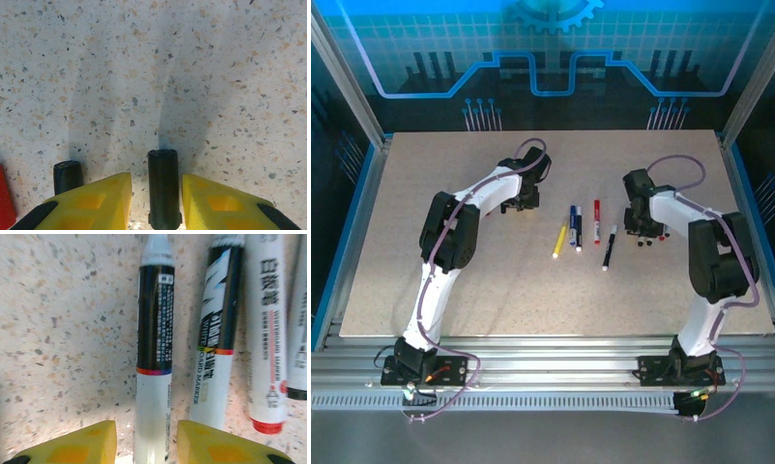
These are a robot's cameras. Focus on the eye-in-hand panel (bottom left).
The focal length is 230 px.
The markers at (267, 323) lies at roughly 0.098 metres from the camera.
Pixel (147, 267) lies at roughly 0.088 metres from the camera.
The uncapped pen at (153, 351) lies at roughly 0.091 metres from the camera.
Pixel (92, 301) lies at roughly 0.100 metres from the camera.
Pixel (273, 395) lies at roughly 0.102 metres from the camera.
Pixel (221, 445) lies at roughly 0.071 metres from the camera.
